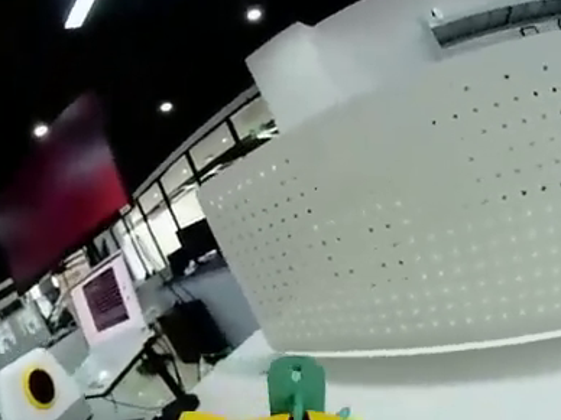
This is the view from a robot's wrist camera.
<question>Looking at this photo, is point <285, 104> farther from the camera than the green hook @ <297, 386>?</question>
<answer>yes</answer>
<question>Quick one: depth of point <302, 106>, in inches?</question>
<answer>about 109.3 inches</answer>
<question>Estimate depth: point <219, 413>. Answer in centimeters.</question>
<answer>about 44.3 centimeters</answer>
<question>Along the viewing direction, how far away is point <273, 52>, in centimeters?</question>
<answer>about 278.6 centimeters</answer>
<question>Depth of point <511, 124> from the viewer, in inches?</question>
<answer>about 10.0 inches</answer>
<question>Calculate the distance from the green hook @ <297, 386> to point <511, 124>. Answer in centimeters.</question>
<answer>about 33.0 centimeters</answer>
